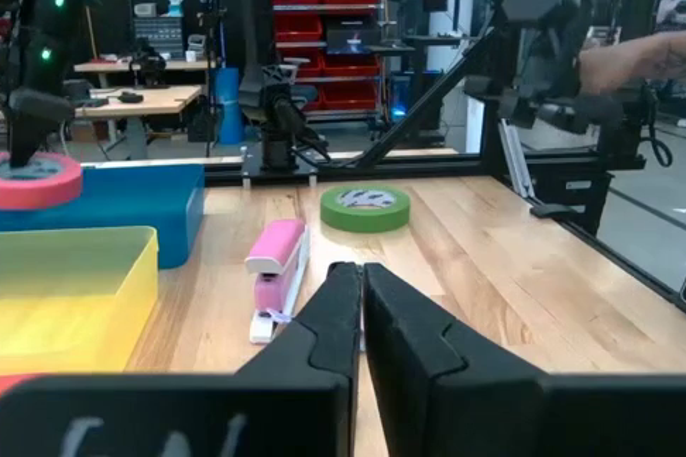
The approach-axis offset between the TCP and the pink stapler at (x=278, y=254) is 217 millimetres.
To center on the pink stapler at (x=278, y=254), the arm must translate left.
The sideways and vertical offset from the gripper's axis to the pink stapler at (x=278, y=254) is 43 millimetres to the left and 97 millimetres down.
